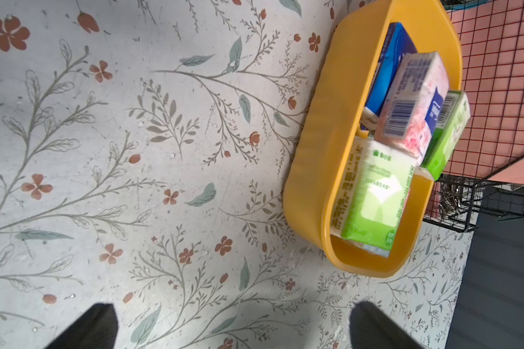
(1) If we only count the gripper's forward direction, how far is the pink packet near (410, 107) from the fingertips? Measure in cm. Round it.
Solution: 14 centimeters along the approach axis.
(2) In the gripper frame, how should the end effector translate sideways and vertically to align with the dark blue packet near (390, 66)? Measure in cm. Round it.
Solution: Move 13 centimeters to the right and 6 centimeters up.
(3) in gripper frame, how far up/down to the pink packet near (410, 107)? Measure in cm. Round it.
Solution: The TCP, moving up or down in gripper coordinates to center on the pink packet near (410, 107), needs to go 3 centimeters up.
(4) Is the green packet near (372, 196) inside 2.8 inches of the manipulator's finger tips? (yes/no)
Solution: no
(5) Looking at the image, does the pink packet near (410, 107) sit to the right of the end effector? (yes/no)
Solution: yes
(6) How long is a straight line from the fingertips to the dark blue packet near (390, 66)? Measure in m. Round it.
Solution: About 0.22 meters straight-line.
